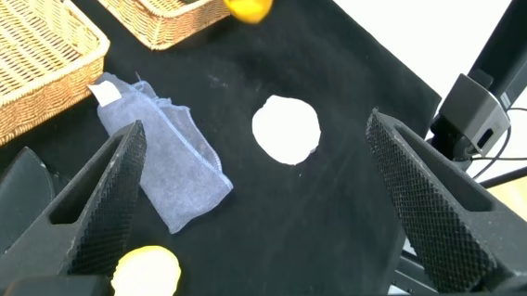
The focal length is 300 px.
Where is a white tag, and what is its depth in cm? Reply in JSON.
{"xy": [107, 93], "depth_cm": 35.4}
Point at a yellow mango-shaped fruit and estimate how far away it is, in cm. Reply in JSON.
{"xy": [250, 4], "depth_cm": 35.7}
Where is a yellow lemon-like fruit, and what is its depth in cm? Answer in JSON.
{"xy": [147, 274], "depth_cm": 26.0}
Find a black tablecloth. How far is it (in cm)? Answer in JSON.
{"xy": [313, 72], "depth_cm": 58.2}
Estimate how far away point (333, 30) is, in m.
0.696
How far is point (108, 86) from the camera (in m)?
0.358
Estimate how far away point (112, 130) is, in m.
0.346
